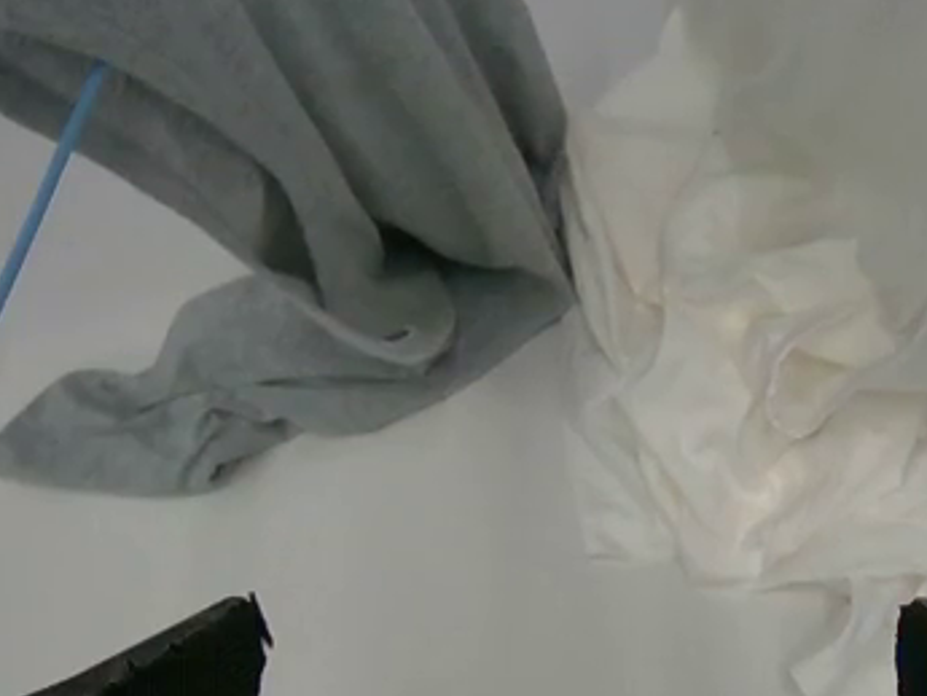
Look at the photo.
Input: What advance is still needed to bring the fingertips level with the larger white cloth garment at (812, 356)? Answer in millimetres. Return JSON.
Output: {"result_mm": 238}
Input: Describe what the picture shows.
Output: A crumpled grey cloth and a crumpled white cloth lie on a pale surface, with a thin blue stick-like object at the left and dark gripper parts at the bottom corners.
Input: how far left-right is the larger white cloth garment at (812, 356) relative to the hand
Answer in millimetres. Return JSON. Count right as positive.
Output: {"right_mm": 94}
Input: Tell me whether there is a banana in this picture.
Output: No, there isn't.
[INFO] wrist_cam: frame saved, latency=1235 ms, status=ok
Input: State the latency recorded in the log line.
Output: The recorded latency is 1235 ms.
